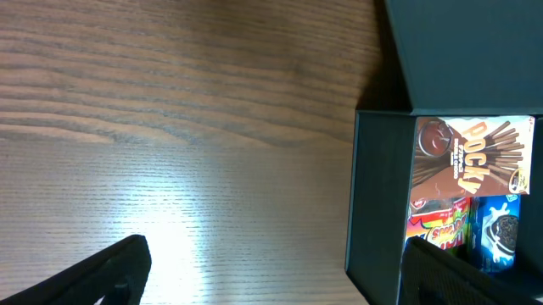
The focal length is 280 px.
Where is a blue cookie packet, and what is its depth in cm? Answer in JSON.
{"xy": [495, 212], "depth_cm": 28.1}
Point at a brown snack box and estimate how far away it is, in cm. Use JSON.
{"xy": [472, 162], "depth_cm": 24.2}
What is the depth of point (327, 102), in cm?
26.2
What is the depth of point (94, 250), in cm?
24.2
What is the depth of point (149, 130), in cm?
23.2
